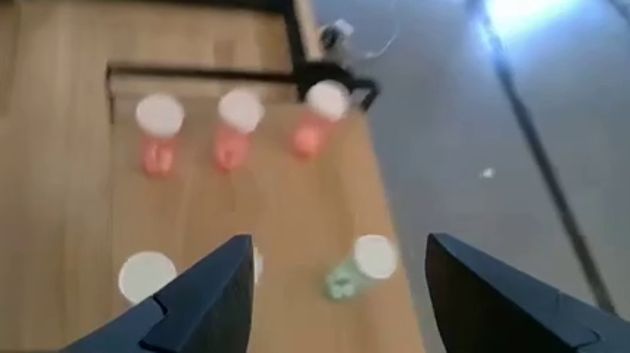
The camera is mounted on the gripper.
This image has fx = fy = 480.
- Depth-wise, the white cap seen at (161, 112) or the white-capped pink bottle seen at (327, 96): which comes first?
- The white cap.
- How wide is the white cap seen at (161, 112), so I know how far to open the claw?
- 2.7 centimetres.
